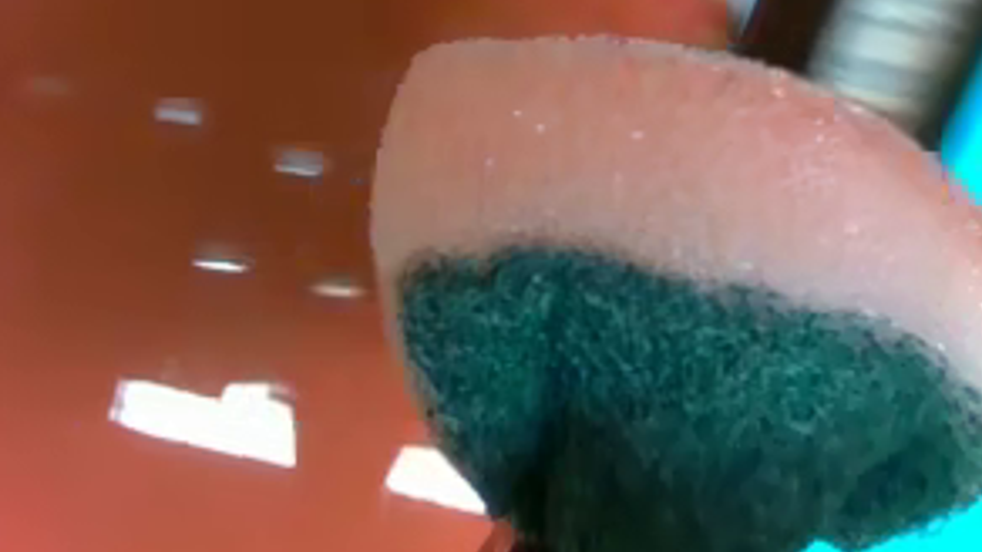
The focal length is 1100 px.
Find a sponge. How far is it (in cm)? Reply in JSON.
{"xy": [697, 294], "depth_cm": 7.0}
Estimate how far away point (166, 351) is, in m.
0.234
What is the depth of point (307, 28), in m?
0.213
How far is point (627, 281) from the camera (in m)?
0.071
